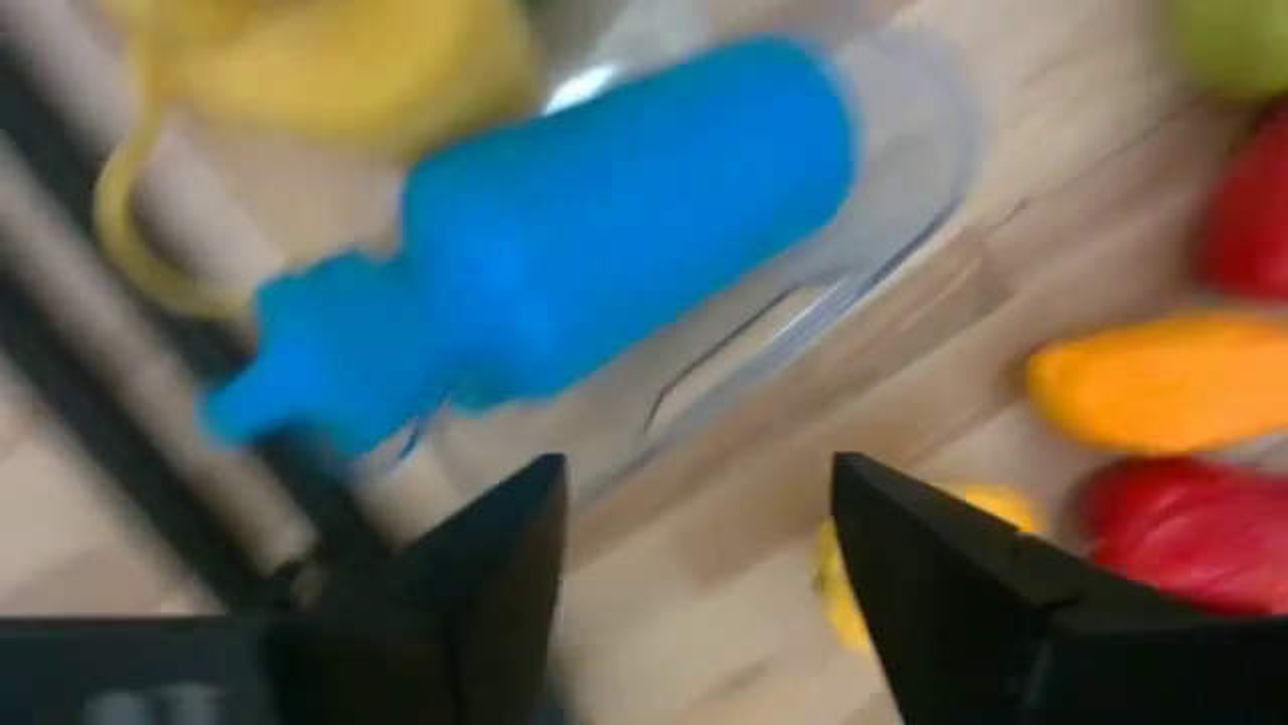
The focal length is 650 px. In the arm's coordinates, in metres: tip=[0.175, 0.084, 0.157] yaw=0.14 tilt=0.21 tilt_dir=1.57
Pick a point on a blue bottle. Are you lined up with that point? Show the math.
Blue bottle: pixel (554, 240)
Spot straight below the gripper: (661, 358)
Gap right in the image ≈ -0.031 m
Gap up in the image ≈ 0.043 m
Image right, in the arm's axes = (cos(yaw), sin(yaw)) = (cos(0.14), sin(0.14)) = (0.990, 0.140)
Image up, in the arm's axes = (-sin(yaw), cos(yaw)) = (-0.140, 0.990)
Move = gap right × image right + gap up × image up = -0.031 × (0.990, 0.140) + 0.043 × (-0.140, 0.990) = (-0.037, 0.038) m
Target = tip + move = (0.175, 0.084) + (-0.037, 0.038) = (0.138, 0.122) m
Length of the move = √((-0.037)² + 0.038²) = 0.053 m
Lined up (within 0.02 m)? 0.053 ≥ 0.02, so no
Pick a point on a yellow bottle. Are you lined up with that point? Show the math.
Yellow bottle: pixel (331, 41)
Spot straight below the gripper: (661, 358)
Gap right in the image ≈ -0.071 m
Gap up in the image ≈ 0.079 m
Image right, in the arm's axes = (cos(yaw), sin(yaw)) = (cos(0.14), sin(0.14)) = (0.990, 0.140)
Image up, in the arm's axes = (-sin(yaw), cos(yaw)) = (-0.140, 0.990)
Move = gap right × image right + gap up × image up = -0.071 × (0.990, 0.140) + 0.079 × (-0.140, 0.990) = (-0.081, 0.068) m
Target = tip + move = (0.175, 0.084) + (-0.081, 0.068) = (0.094, 0.152) m
Length of the move = √((-0.081)² + 0.068²) = 0.106 m
Lined up (within 0.02 m)? 0.106 ≥ 0.02, so no
